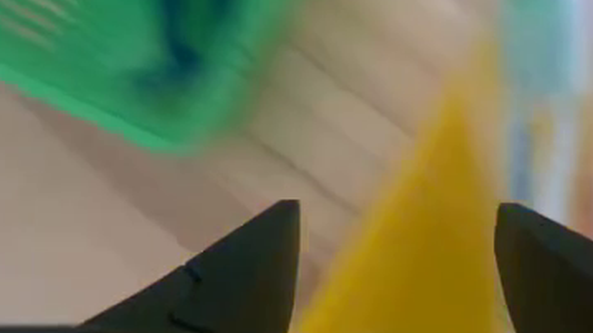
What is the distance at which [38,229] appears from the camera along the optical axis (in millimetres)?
228

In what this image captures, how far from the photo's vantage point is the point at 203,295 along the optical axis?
69 millimetres

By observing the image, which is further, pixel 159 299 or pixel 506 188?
pixel 506 188

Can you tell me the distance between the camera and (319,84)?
8.28 inches

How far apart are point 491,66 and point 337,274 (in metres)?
0.098

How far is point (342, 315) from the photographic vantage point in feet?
0.652

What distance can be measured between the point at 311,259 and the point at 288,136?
0.048 m

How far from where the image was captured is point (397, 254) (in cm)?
19.7

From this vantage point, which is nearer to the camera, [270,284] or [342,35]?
[270,284]

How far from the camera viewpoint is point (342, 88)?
0.208m

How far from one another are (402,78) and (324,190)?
5.3cm

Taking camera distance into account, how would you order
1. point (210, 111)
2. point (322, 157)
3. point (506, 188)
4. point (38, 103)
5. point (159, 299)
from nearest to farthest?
1. point (159, 299)
2. point (210, 111)
3. point (506, 188)
4. point (322, 157)
5. point (38, 103)

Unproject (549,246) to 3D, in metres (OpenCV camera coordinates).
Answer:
(0.039, 0.012, 0.080)

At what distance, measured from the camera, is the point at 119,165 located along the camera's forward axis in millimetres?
225

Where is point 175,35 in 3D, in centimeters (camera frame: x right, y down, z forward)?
(-4.6, -5.1, 20.9)

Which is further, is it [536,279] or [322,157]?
[322,157]

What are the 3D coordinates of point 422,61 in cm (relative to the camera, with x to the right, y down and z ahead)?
(4.9, -4.1, 20.3)

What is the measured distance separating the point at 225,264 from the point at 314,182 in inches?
5.16

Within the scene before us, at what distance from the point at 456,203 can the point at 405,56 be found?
2.36 inches

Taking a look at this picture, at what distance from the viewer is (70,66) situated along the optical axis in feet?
0.748

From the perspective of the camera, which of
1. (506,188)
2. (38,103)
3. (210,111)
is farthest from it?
(38,103)

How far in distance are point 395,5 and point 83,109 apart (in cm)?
12.0

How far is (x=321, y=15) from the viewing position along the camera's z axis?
0.213 m
